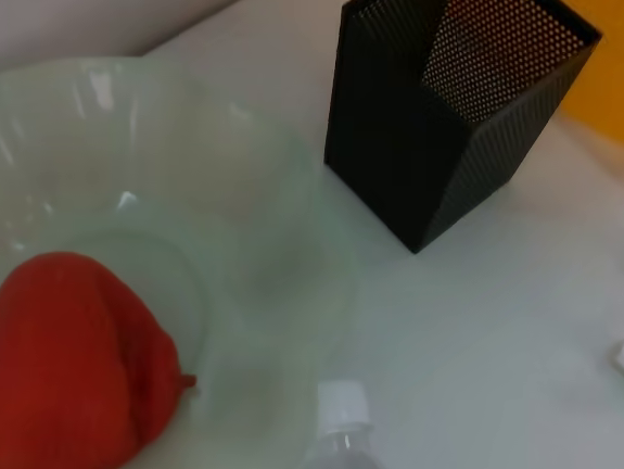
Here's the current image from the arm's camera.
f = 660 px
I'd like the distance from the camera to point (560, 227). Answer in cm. 34.3
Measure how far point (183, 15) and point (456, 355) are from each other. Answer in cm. 23.9
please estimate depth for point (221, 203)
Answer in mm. 318
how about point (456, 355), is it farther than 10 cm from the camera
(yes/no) Yes.
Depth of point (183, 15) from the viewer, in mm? 379
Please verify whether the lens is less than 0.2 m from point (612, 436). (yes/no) No.
